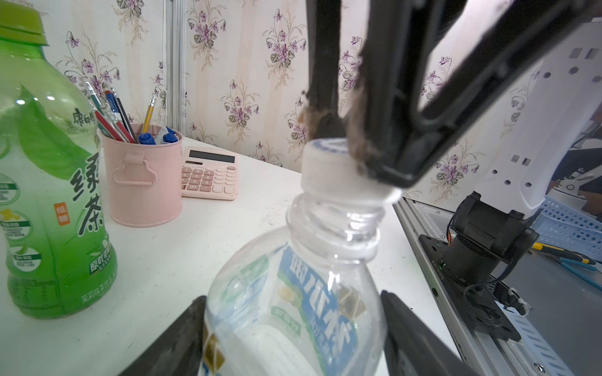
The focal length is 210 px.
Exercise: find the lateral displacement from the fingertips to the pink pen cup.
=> 19.2 cm to the left
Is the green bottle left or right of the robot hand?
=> Left
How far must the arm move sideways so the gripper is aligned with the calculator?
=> 19.1 cm to the left
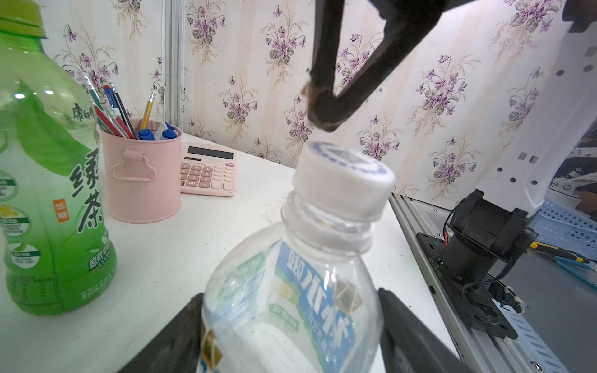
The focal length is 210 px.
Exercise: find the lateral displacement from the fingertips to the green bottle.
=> 18.1 cm to the left
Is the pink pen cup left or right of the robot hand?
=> Left
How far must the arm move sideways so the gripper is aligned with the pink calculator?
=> 18.8 cm to the left
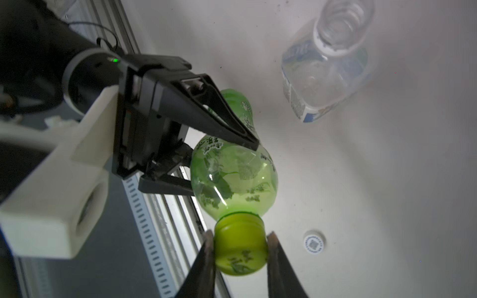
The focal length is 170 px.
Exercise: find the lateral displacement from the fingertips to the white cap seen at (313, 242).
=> 11.7 cm to the right
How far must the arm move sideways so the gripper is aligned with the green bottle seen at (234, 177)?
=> 0.5 cm to the left
